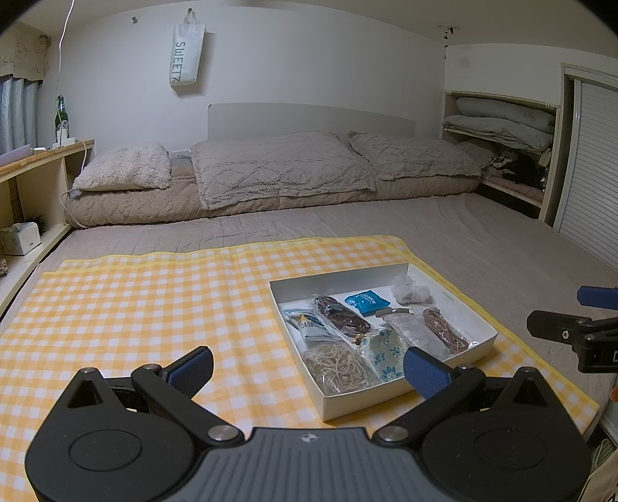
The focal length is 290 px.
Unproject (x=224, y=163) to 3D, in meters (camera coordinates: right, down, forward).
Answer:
(-0.311, -0.441, 0.976)

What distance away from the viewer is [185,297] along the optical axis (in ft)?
1.762

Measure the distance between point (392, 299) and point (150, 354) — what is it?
45.2cm

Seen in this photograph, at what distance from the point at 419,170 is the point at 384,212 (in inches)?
15.23

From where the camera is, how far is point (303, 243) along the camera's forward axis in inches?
29.83

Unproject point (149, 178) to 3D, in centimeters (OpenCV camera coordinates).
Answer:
(-56.2, -36.7, 85.7)

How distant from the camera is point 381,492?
3.9 centimetres

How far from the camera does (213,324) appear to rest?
0.474 metres

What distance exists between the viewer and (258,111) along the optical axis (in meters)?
1.146

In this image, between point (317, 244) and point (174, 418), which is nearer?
point (174, 418)

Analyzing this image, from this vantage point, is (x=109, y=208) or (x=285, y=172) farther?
(x=285, y=172)

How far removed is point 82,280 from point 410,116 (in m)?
1.726

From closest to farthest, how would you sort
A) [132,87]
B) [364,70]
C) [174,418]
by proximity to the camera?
1. [174,418]
2. [132,87]
3. [364,70]

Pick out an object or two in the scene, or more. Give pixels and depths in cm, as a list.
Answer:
- yellow checked cloth (135, 309): 48.1 cm

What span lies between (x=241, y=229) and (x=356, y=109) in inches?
38.66

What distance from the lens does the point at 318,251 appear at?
72.8cm

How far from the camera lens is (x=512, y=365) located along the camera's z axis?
38.3 cm

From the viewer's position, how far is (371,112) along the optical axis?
1328 millimetres
